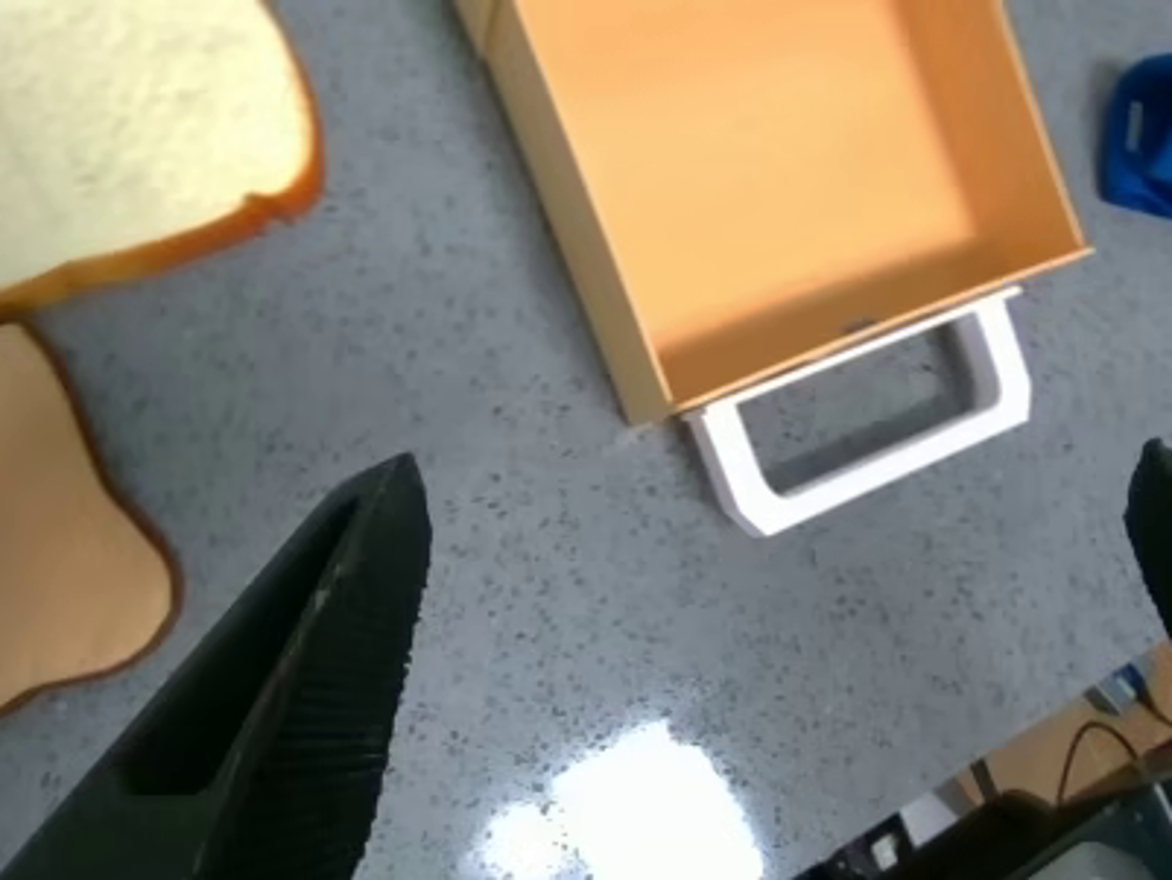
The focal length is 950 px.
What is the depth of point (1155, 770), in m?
0.527
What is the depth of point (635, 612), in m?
0.378
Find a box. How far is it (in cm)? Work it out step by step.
Position in the image: (796, 173)
Opposite edges: (576, 283), (1029, 95)
Span in pixels = sqrt((1029 - 576)**2 + (283 - 95)**2) = 490 px
Real span ~ 20.1 cm
Depth = focal length * real span / span in pixels = 950 * 20.1 / 490 = 39.0 cm
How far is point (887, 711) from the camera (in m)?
0.412
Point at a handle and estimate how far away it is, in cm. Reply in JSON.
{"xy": [764, 510], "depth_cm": 36.2}
